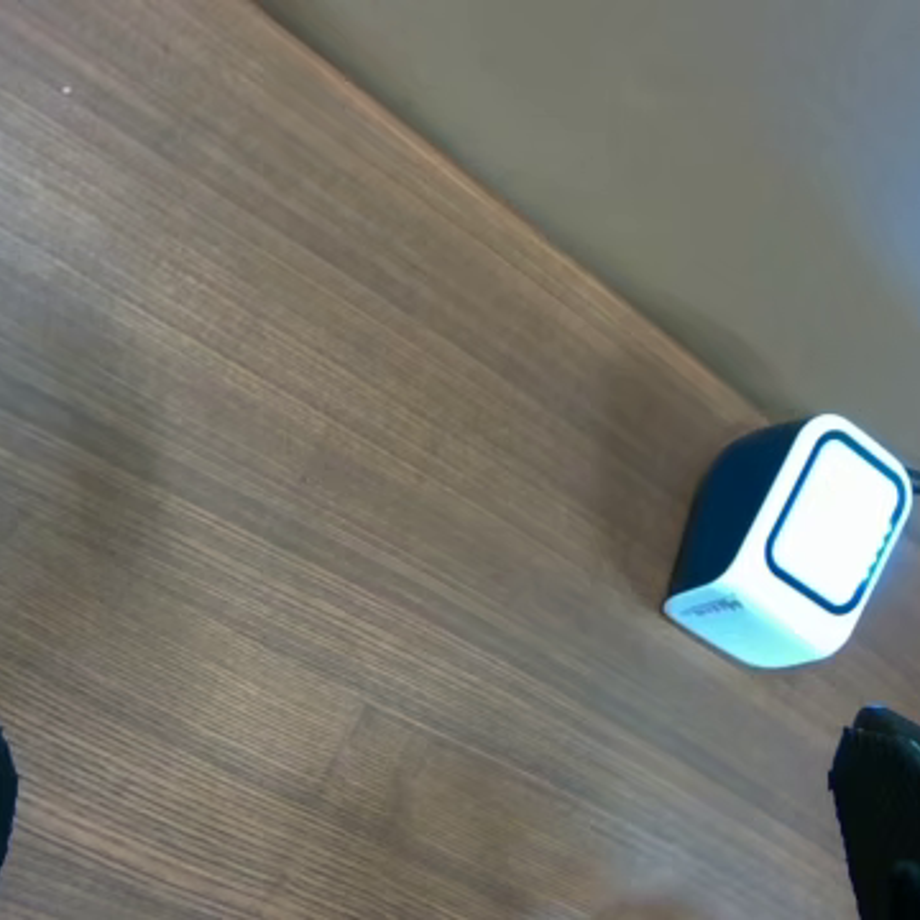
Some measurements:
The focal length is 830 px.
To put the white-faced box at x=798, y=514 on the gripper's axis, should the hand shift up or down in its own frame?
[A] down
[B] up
[A] down
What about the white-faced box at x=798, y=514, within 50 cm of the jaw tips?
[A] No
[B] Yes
[B] Yes
